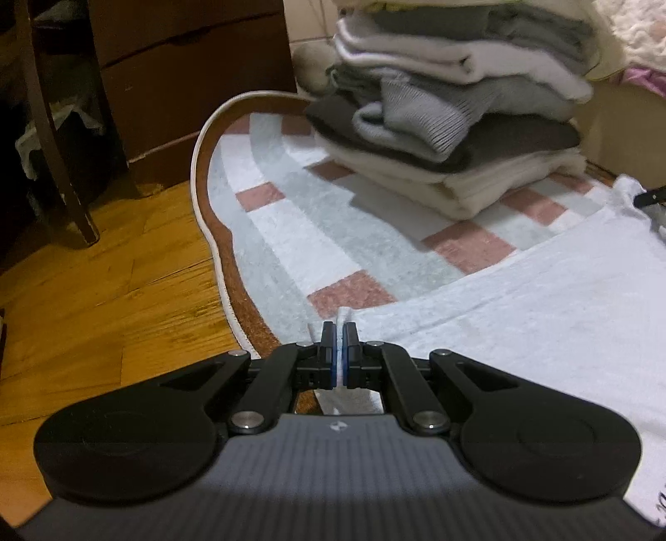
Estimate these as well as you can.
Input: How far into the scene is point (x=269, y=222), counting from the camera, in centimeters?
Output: approx. 35 cm
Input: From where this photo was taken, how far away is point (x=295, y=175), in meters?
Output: approx. 0.44 m
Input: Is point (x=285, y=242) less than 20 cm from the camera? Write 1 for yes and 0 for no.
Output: 0
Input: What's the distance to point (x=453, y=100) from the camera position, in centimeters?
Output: approx. 22 cm
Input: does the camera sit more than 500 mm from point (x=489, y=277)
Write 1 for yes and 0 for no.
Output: 0
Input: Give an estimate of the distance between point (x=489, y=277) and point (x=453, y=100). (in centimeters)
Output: approx. 15 cm
